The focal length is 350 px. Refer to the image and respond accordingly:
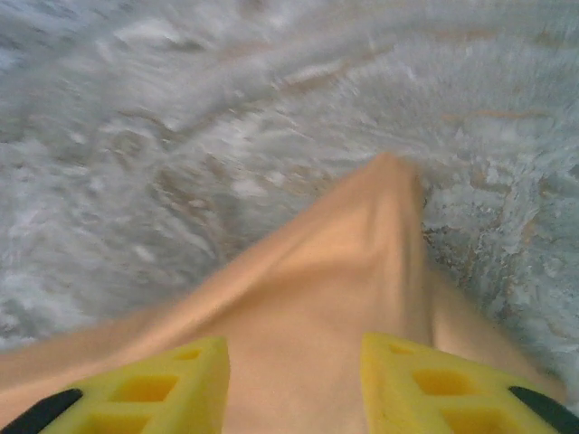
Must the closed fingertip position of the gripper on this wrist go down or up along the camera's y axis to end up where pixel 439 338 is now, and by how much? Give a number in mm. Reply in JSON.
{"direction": "down", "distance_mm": 42}

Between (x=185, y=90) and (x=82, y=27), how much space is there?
0.19 meters

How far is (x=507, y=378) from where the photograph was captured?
6.6 centimetres

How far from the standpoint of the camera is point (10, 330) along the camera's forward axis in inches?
20.93

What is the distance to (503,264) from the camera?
23.6 centimetres

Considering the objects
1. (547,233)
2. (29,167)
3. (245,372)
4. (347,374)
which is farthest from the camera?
(29,167)

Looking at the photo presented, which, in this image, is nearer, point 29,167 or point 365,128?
point 365,128

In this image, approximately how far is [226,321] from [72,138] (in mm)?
319

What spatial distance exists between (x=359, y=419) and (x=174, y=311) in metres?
0.20

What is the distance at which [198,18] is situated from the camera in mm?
343

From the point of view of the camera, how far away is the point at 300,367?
27.5 cm

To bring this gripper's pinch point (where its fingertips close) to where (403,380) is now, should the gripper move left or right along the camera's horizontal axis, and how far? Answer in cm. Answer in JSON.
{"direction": "right", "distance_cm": 2.0}

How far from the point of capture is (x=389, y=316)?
0.779 ft

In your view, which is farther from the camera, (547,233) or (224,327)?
(224,327)

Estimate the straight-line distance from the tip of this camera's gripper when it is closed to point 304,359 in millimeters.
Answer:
196

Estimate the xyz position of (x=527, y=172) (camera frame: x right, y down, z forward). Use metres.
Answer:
(0.154, -0.029, 0.227)

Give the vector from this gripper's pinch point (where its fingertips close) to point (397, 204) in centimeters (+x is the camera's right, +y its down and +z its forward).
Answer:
(7.5, -4.4, 15.8)

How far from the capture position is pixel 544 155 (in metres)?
0.22

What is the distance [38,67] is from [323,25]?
1.348ft

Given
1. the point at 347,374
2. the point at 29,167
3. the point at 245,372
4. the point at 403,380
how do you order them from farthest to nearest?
the point at 29,167 > the point at 245,372 > the point at 347,374 > the point at 403,380

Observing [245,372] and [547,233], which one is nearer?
[547,233]

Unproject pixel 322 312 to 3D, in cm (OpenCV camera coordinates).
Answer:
(2.4, 7.2, 26.8)

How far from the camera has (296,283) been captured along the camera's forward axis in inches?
10.99

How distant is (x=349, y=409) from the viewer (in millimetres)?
261

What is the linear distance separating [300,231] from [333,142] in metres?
0.08

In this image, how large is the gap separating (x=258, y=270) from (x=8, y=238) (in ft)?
1.50

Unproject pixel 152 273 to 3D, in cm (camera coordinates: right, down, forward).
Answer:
(-15.2, 6.2, 38.7)
